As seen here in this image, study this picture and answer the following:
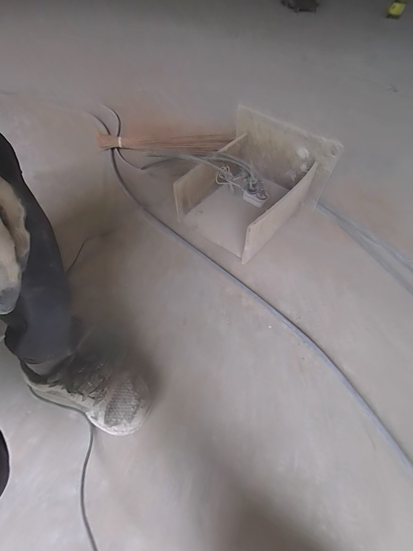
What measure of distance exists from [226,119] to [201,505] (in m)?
1.43

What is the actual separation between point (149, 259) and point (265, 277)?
333mm

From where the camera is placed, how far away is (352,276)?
68.0 centimetres

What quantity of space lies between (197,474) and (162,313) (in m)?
0.33

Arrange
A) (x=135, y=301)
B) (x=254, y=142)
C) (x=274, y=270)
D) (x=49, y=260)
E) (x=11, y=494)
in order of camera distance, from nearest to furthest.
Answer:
(x=49, y=260)
(x=11, y=494)
(x=135, y=301)
(x=274, y=270)
(x=254, y=142)

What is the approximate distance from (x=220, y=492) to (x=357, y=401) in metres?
0.31

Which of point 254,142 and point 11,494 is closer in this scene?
point 11,494

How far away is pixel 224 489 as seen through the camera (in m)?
0.42

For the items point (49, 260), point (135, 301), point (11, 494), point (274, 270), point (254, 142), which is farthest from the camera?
point (254, 142)

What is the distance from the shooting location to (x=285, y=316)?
614mm

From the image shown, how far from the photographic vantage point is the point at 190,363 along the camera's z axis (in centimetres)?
54.8

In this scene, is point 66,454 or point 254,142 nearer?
point 66,454

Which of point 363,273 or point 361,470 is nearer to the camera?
point 361,470

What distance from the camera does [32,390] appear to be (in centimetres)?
48.9

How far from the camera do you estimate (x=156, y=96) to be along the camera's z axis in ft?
4.41

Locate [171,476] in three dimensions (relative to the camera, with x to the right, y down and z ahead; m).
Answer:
(-0.061, 0.346, 0.429)

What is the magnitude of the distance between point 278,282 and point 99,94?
1690 mm

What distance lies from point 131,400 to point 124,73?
1.78 m

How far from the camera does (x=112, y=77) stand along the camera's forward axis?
1.52m

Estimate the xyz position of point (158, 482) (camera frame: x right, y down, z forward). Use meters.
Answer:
(-0.082, 0.352, 0.422)

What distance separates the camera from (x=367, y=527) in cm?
39.9

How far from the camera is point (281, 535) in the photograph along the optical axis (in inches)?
15.52

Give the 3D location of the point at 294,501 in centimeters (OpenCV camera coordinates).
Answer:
(14.8, 38.0, 41.8)
